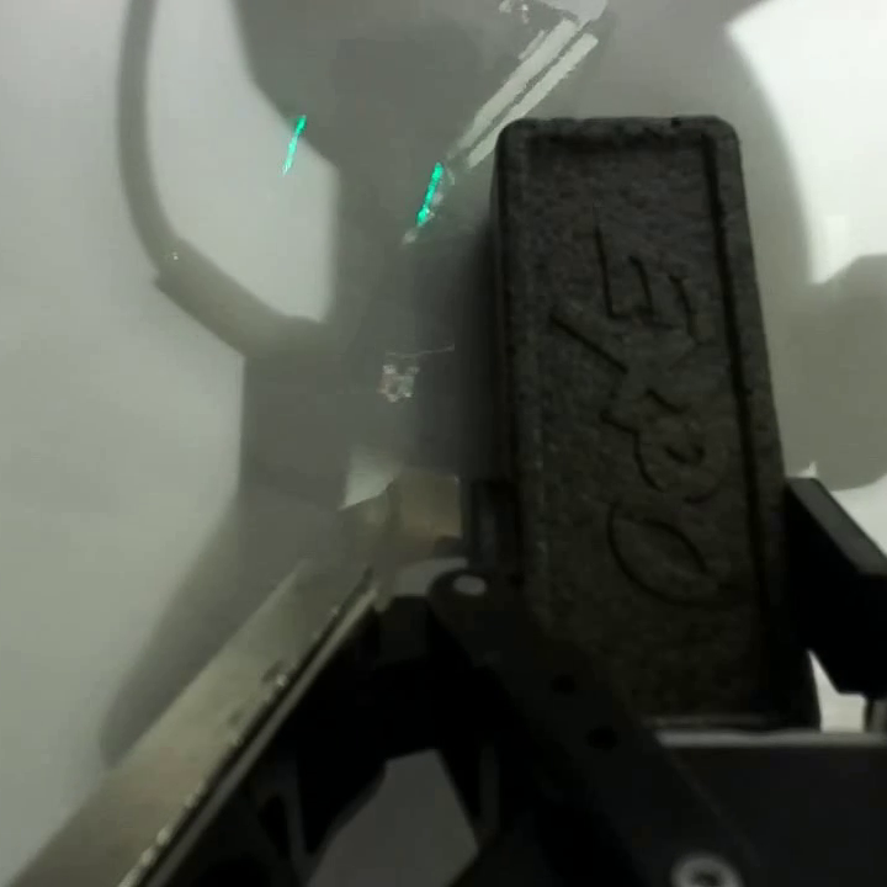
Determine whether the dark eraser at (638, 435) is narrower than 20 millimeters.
no
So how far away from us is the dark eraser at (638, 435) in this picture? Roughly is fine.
approximately 15 centimeters
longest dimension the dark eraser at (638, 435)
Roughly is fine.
approximately 11 centimeters
